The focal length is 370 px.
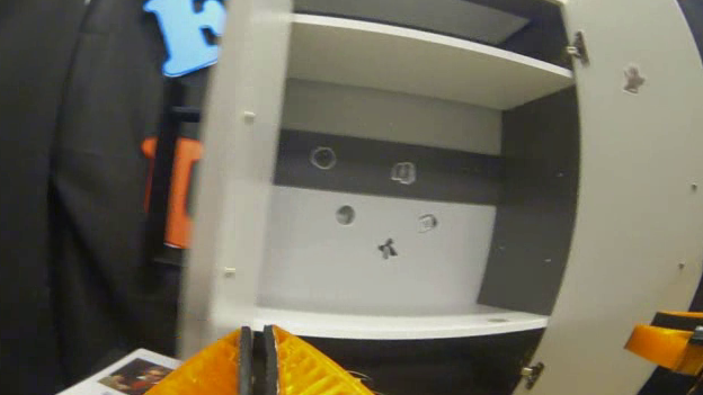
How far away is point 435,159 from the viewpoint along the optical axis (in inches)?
27.36

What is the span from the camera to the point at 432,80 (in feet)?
1.89

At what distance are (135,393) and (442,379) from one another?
572mm

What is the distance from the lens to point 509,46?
64.2cm

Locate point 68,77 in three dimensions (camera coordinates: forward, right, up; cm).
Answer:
(59.8, -64.2, 31.8)

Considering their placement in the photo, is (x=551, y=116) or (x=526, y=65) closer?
(x=526, y=65)

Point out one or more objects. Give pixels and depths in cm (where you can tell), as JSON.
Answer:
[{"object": "white double-door shoe cabinet", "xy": [384, 320]}, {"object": "printed leaflet", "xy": [114, 379], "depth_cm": 38.1}]

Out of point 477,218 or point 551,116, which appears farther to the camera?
point 477,218

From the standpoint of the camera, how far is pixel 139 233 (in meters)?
0.67

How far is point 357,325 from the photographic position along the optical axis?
1.545ft

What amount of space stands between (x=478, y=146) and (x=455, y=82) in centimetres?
18.8

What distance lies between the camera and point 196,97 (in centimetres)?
73.7

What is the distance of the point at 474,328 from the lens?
18.15 inches

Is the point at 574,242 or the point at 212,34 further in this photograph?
the point at 212,34

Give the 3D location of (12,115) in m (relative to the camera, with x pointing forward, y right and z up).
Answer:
(0.435, -0.624, 0.170)

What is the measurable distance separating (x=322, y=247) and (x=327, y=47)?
0.40 meters

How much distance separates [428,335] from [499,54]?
0.43m

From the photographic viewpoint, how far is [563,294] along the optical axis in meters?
0.48
